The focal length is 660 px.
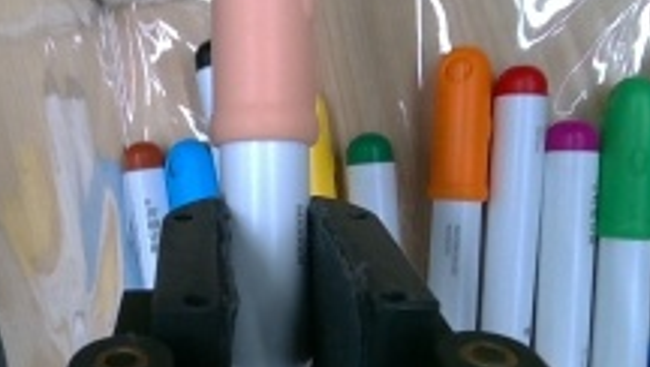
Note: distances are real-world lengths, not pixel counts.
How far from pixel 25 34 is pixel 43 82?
19mm

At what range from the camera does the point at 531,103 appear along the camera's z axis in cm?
20.5

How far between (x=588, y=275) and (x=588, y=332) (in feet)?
0.056

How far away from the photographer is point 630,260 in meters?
0.203

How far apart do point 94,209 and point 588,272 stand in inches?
6.21

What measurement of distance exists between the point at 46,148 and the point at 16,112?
0.057 ft

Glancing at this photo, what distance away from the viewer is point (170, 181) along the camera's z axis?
0.678 feet

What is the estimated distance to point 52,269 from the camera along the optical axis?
22.1 centimetres

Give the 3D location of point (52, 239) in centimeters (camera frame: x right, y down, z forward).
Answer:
(-9.7, 2.0, 22.1)

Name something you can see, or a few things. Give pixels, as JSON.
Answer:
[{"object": "peach cap", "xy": [260, 10]}]

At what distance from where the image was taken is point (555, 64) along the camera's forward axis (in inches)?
8.62

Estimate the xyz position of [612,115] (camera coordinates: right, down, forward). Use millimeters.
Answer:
(81, -19, 207)

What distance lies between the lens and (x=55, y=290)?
22.1cm

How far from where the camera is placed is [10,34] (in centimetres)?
22.0

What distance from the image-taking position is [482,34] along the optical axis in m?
0.219
